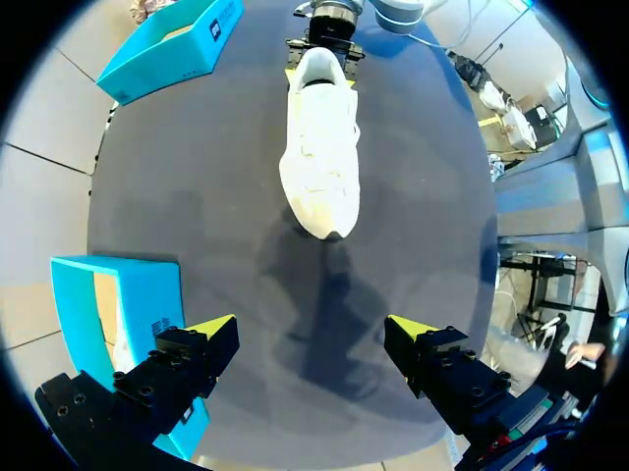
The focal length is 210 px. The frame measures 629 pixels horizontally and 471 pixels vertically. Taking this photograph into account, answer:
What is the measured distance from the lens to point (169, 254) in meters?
0.295

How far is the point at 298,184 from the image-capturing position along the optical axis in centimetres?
25.1

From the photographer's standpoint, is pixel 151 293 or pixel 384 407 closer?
pixel 151 293

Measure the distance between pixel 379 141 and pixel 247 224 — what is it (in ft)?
0.858

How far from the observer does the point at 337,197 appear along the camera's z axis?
238 mm

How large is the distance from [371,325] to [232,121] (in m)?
0.424

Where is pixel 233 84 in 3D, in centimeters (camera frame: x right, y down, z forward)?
(-15.9, -31.2, 30.8)

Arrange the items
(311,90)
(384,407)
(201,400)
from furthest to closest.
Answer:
(384,407), (201,400), (311,90)

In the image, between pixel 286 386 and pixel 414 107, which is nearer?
pixel 286 386

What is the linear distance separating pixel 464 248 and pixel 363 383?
12.51 inches

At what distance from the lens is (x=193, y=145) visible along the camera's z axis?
0.301 meters

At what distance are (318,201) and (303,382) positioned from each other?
30.1 centimetres

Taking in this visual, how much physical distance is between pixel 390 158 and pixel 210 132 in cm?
32.0

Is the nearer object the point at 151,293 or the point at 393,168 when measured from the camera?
the point at 151,293

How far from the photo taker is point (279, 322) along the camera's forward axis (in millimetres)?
303

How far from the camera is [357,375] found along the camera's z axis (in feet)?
1.009

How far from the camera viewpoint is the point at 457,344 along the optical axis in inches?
2.60

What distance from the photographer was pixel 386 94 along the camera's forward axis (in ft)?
1.062

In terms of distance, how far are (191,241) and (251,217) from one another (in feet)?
0.365

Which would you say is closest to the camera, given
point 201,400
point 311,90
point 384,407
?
point 311,90

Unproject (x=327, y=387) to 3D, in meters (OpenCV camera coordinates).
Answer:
(0.027, 0.263, 0.304)

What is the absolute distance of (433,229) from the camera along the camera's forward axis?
1.053ft

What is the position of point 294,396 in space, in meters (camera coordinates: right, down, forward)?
(-0.033, 0.286, 0.300)
